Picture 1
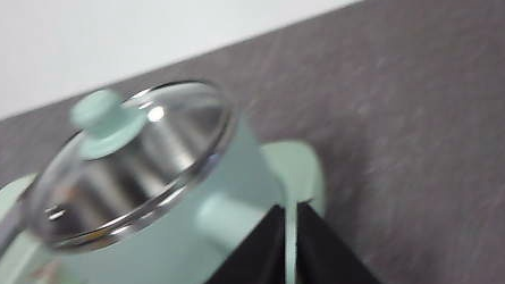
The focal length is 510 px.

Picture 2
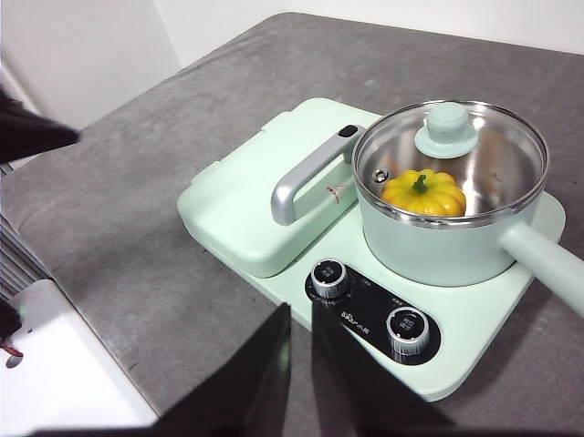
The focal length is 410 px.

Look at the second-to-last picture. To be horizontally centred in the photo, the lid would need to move right.
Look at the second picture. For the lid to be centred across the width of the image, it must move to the left.
